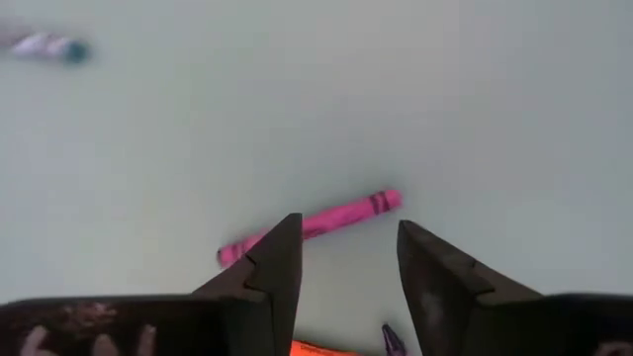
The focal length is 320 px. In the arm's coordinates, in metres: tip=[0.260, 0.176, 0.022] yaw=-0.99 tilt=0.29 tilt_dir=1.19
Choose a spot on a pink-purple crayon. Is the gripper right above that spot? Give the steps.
Pink-purple crayon: at (309, 226)
Going straight down, the gripper lands at: (352, 224)
Error right in the picture ≈ -0.017 m
Error up in the picture ≈ -0.002 m
Picture right, in the arm's axes = (cos(yaw), sin(yaw)) = (cos(-0.99), sin(-0.99)) = (0.549, -0.836)
Picture up, in the arm's axes = (-sin(yaw), cos(yaw)) = (0.836, 0.549)
Move = error right * picture right + error up * picture up = -0.017 * (0.549, -0.836) + (-0.002) * (0.836, 0.549) = (-0.011, 0.013) m
Goal = tip + move = (0.260, 0.176) + (-0.011, 0.013) = (0.249, 0.189) m
Length of the move = sqrt((-0.011)^2 + 0.013^2) = 0.017 m
Lined up (within 0.02 m)? 0.017 < 0.02, so yes
